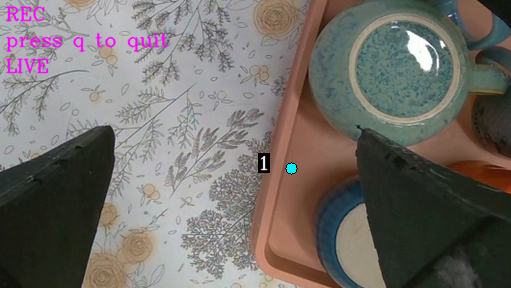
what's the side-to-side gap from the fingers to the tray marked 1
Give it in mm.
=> 47 right
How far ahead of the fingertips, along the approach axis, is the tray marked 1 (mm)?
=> 88
